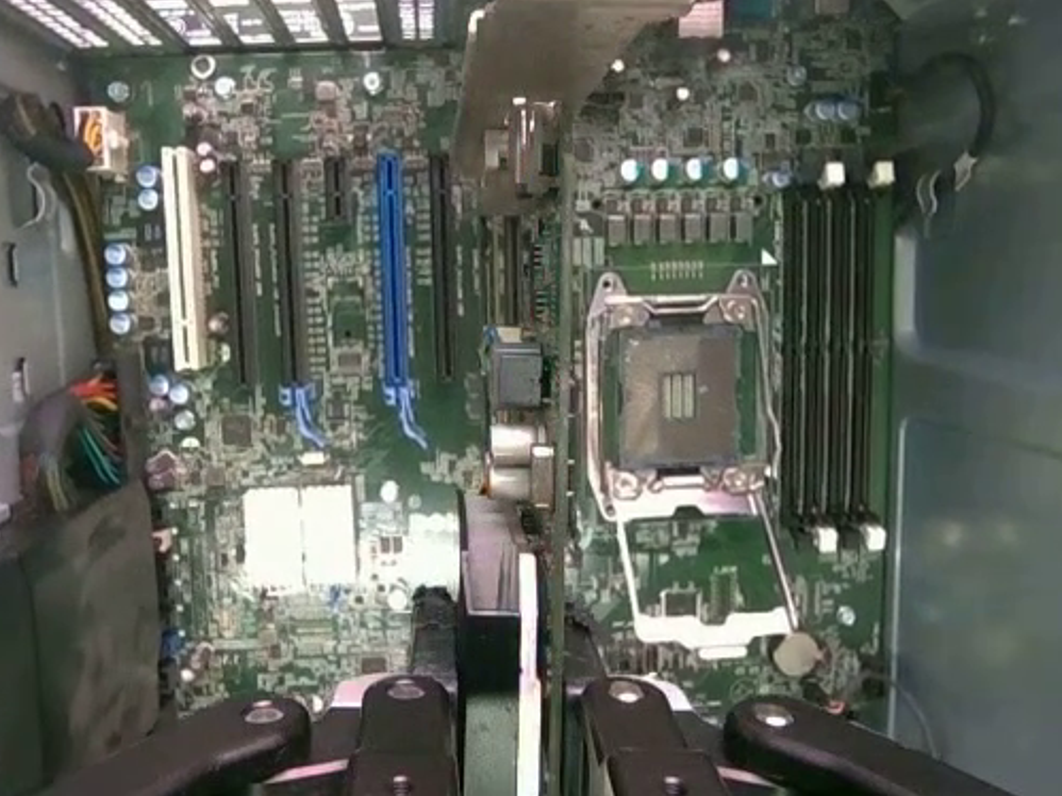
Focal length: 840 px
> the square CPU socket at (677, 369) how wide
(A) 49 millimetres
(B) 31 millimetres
(A) 49 millimetres
